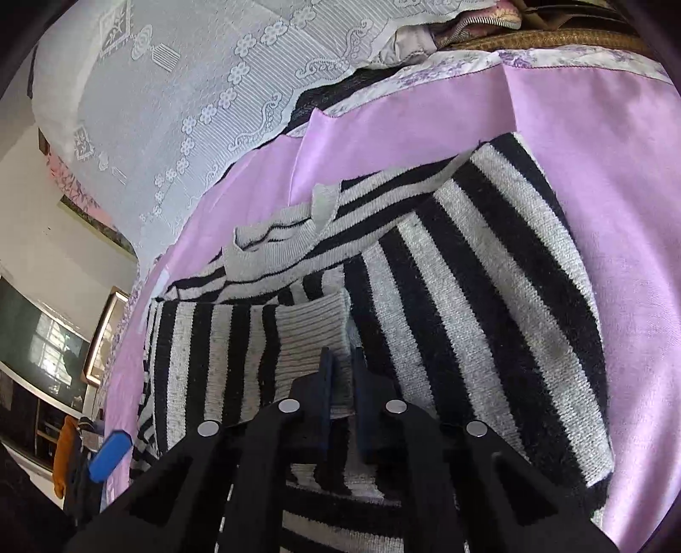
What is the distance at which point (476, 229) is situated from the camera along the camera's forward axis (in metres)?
0.100

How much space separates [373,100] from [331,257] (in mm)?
211

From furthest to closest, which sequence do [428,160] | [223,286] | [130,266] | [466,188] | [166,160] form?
[130,266], [166,160], [223,286], [428,160], [466,188]

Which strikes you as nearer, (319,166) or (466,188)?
(466,188)

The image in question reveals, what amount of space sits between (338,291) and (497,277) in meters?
0.077

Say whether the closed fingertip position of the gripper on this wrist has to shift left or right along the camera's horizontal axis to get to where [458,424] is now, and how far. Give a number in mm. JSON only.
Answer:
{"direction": "right", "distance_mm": 41}

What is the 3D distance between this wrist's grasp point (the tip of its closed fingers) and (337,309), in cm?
2.6

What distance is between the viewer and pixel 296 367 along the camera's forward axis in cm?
12.9

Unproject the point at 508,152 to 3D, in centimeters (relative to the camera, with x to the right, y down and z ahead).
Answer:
(7.8, -6.4, 9.3)

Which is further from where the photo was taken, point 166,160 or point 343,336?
point 166,160

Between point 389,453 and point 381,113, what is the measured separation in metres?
0.279

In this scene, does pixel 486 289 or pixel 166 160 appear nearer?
pixel 486 289

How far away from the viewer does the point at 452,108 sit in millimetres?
166

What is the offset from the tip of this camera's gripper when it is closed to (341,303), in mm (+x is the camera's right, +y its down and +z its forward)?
(-1, -29, 0)

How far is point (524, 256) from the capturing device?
7.9 centimetres

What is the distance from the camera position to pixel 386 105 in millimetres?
221

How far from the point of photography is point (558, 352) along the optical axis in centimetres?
6.0

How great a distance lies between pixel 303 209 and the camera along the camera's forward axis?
0.237m

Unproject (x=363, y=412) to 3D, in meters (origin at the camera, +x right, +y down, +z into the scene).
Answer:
(0.007, 0.041, 0.080)

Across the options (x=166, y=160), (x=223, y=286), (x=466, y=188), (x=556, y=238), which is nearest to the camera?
(x=556, y=238)

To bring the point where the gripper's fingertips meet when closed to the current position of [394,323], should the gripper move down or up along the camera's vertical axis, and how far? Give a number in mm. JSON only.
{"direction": "up", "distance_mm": 21}

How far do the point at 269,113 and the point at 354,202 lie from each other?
391 mm

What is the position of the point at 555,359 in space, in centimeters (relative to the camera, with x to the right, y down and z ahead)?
(6.8, 2.2, 6.1)

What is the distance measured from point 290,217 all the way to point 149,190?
666 mm

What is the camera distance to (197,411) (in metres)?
0.135

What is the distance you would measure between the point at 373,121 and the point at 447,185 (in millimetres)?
165

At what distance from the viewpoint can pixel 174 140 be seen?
460mm
